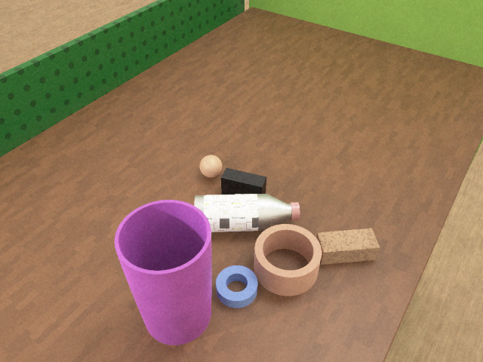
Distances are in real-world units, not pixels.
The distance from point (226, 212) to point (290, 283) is 0.154 metres.
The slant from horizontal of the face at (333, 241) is 0°.
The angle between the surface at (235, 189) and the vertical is 0°.
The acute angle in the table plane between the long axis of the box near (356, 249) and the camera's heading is 84°.
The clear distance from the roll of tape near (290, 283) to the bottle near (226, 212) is 0.015 metres.
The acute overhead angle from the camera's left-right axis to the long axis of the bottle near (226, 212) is 2°.
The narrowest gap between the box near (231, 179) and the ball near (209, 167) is 0.022 metres.
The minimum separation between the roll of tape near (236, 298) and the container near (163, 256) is 0.014 metres.
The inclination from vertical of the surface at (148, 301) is 3°.
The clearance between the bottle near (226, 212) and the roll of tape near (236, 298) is 0.067 metres.
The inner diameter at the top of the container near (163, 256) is 0.102 metres.
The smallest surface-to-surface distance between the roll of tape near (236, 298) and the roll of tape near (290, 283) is 0.005 metres.
